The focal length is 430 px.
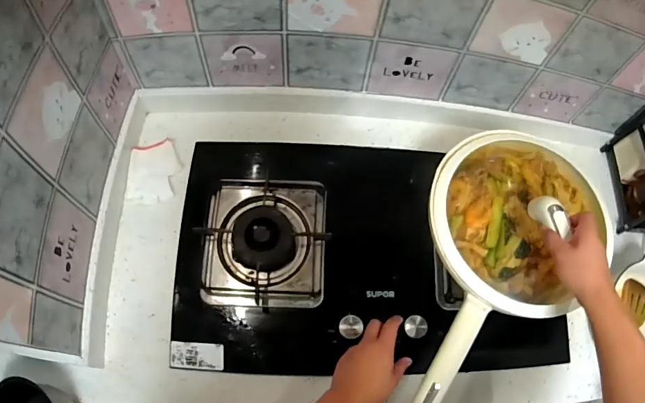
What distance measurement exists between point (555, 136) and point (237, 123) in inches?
26.39

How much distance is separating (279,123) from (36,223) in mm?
487

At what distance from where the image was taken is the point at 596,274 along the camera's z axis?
1.324ft

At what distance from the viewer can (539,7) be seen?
1.762 feet

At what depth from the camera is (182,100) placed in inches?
32.06

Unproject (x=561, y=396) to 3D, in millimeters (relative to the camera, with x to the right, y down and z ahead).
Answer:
(429, 356, 628)

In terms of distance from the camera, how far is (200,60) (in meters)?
0.721

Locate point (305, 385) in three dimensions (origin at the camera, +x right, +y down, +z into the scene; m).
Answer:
(-0.036, 0.298, 0.653)

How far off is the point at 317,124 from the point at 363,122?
89 mm

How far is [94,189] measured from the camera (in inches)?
26.36

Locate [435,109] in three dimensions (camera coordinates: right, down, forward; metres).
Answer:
(0.217, -0.185, 0.804)

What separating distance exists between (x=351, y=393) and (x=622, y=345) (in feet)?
1.014

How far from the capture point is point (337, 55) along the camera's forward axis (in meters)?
0.705

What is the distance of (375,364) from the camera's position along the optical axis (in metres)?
0.491

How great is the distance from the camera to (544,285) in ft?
1.861

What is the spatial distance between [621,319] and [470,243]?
0.267 meters

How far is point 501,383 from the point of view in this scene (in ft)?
2.089
